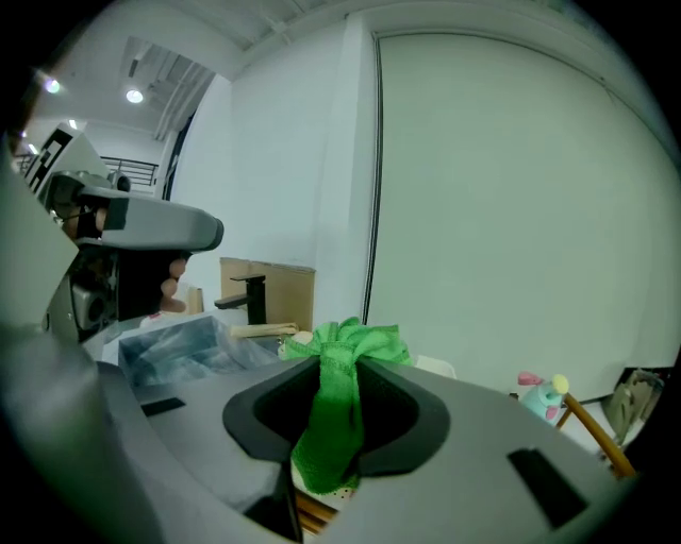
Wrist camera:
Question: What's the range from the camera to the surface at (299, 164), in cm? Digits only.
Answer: 50.2

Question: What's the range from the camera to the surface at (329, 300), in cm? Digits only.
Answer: 45.7

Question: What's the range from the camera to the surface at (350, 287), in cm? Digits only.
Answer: 48.8

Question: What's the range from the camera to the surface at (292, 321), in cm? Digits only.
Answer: 50.8

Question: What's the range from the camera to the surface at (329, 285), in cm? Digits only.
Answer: 45.3

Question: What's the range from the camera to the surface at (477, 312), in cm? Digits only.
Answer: 47.2

